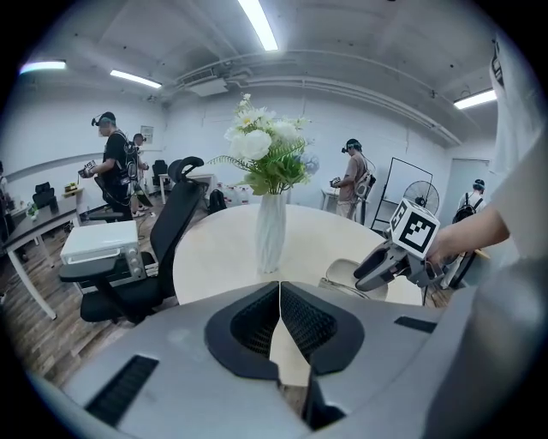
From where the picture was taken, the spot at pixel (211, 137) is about 276.7 cm away.
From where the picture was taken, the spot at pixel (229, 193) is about 276.4 cm away.
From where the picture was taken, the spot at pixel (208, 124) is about 266.4 cm away.
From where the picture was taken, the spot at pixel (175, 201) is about 61.9 cm away.
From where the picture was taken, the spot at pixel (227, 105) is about 241.9 cm away.
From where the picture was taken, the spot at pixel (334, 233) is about 61.2 cm away.
